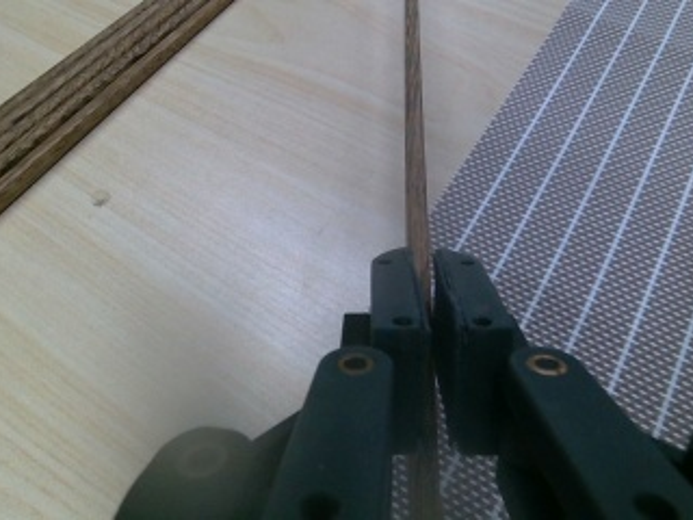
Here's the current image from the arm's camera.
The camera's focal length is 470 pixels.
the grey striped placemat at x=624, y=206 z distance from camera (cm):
13.4
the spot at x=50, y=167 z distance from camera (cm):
16.1
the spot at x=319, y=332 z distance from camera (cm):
12.7
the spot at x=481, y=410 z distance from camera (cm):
7.6
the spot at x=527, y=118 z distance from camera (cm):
15.3
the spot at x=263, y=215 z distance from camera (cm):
14.5
